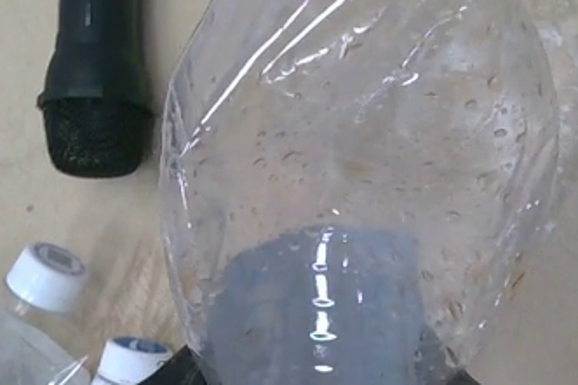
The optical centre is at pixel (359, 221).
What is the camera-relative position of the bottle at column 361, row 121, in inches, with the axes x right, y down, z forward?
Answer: [0.0, -0.5, 3.2]
